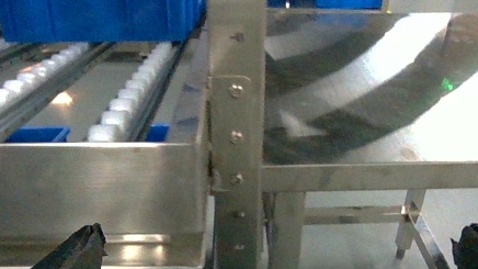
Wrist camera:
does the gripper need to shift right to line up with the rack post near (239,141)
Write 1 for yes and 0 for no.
0
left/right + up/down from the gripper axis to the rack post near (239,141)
0.011 m left, then 0.143 m down.
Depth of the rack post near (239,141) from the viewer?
Approximately 0.419 m.
